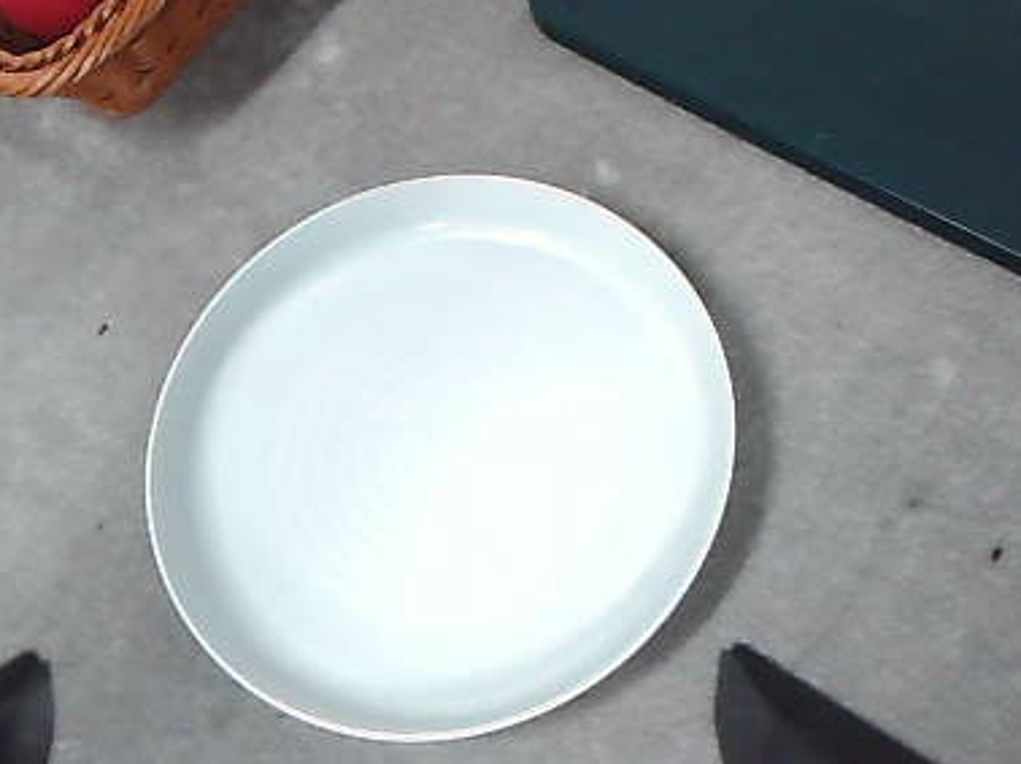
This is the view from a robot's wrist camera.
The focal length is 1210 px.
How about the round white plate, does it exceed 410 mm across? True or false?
False
